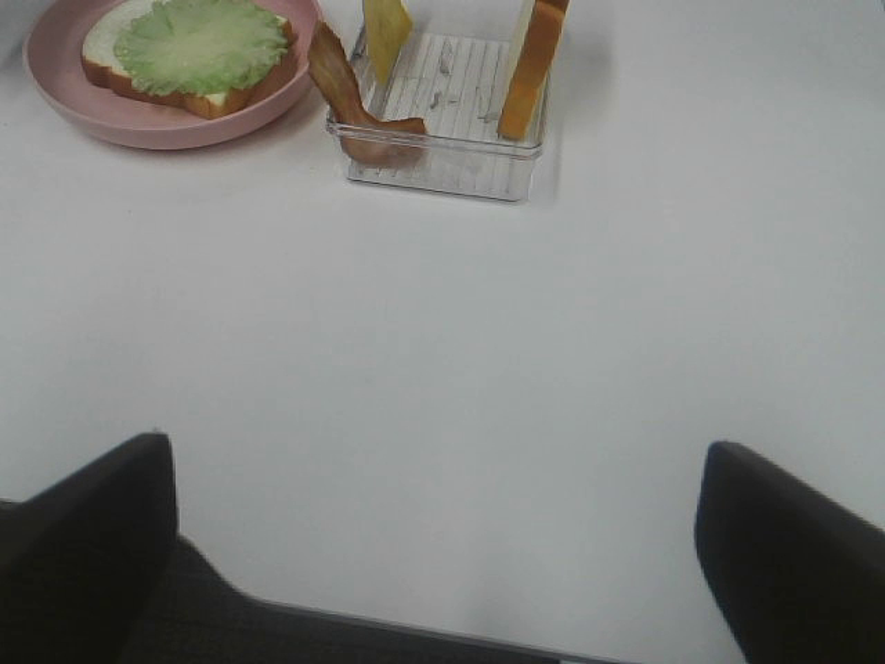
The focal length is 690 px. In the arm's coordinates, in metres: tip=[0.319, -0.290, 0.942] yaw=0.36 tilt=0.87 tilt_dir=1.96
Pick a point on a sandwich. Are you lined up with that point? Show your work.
Sandwich: pixel (210, 58)
Going straight down, the gripper lands at: (445, 611)
Error right in the image ≈ -0.158 m
Error up in the image ≈ 0.348 m
Image right, in the arm's axes = (cos(yaw), sin(yaw)) = (cos(0.36), sin(0.36)) = (0.936, 0.352)
Image up, in the arm's axes = (-sin(yaw), cos(yaw)) = (-0.352, 0.936)
Move = error right * image right + error up * image up = -0.158 * (0.936, 0.352) + 0.348 * (-0.352, 0.936) = (-0.270, 0.270) m
New position = tip + move = (0.319, -0.290) + (-0.270, 0.270) = (0.049, -0.020) m
Distance to move = sqrt((-0.270)^2 + 0.270^2) = 0.382 m
Lined up (within 0.02 m)? 0.382 >= 0.02, so no
